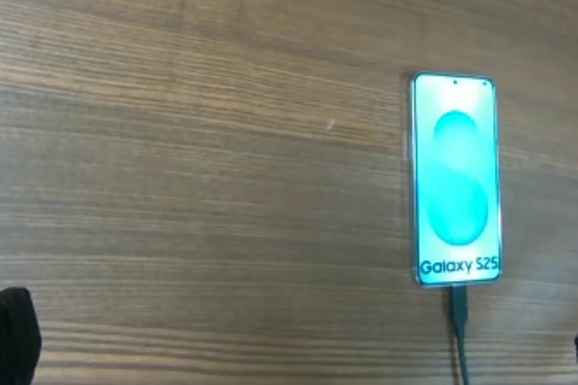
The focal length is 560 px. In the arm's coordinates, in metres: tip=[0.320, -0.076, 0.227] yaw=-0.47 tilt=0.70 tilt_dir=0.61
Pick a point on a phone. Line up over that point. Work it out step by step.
Phone: at (456, 164)
Spot straight below the gripper: (152, 235)
Offset right in the image: about 0.203 m
Offset up in the image: about 0.047 m
Image right, in the arm's axes = (cos(yaw), sin(yaw)) = (cos(-0.47), sin(-0.47)) = (0.892, -0.453)
Image up, in the arm's axes = (-sin(yaw), cos(yaw)) = (0.453, 0.892)
Move = offset right * image right + offset up * image up = 0.203 * (0.892, -0.453) + 0.047 * (0.453, 0.892) = (0.202, -0.050) m
New position = tip + move = (0.320, -0.076) + (0.202, -0.050) = (0.522, -0.126) m
Length of the move = sqrt(0.202^2 + (-0.050)^2) = 0.208 m
Lined up to begin with (within 0.02 m)? 0.208 >= 0.02, so no
